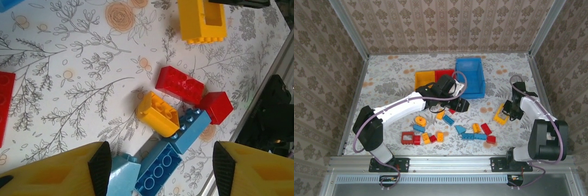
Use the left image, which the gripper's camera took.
Along the approach direction, how far must the gripper still advance to reach the yellow brick at column 157, row 113, in millimeters? A rough figure will do. Number only.
125
Please check if the fingers are aligned to the yellow brick at column 157, row 113 within 31 mm. Yes or no?
no
